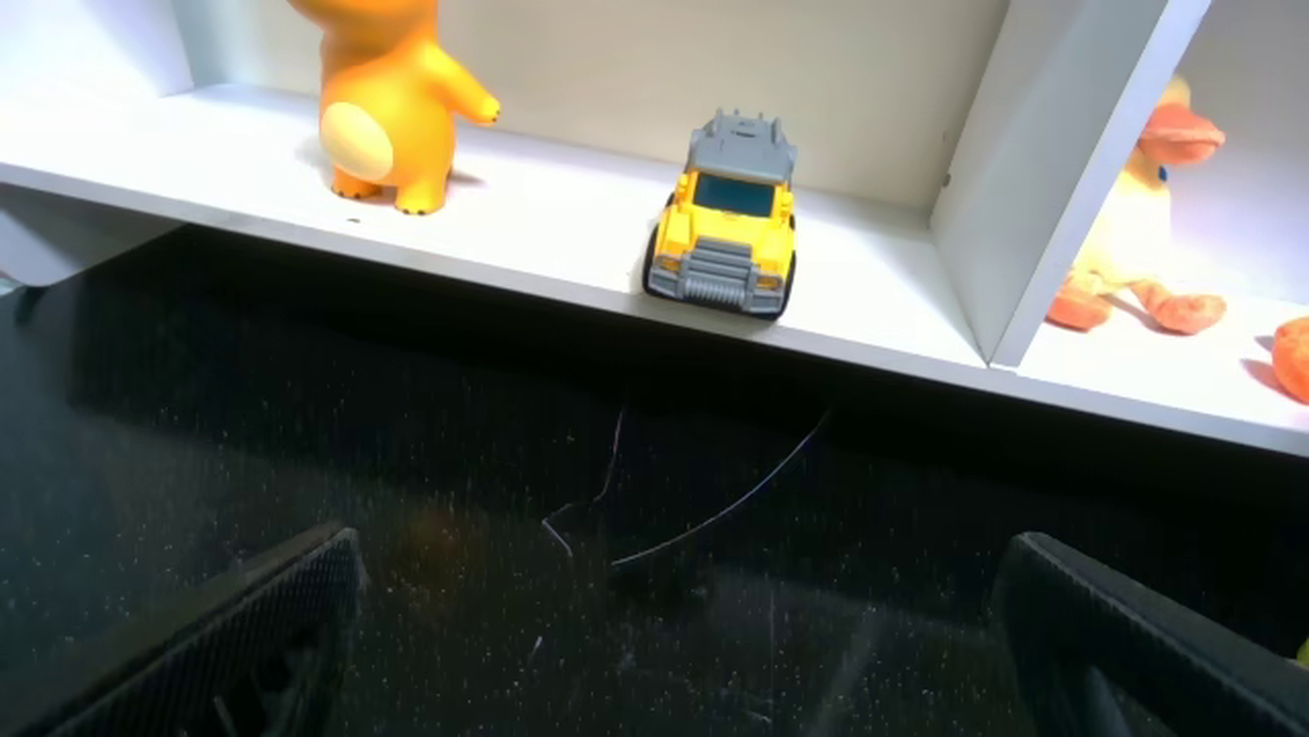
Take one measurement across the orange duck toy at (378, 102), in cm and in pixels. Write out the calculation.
True span: about 7.6 cm
Opposite edges: (319, 116), (477, 80)
Span in pixels = sqrt((477 - 319)^2 + (116 - 80)^2) = 162 px
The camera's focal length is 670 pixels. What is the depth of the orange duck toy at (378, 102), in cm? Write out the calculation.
Distance from the camera = focal length * true span / span in pixels = 670 * 7.6 / 162 = 31.4 cm
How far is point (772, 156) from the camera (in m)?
0.274
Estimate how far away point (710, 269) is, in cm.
26.5
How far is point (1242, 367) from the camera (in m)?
0.315
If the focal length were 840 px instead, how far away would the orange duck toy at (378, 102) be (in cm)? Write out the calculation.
Distance from the camera = focal length * true span / span in pixels = 840 * 7.6 / 162 = 39.4 cm
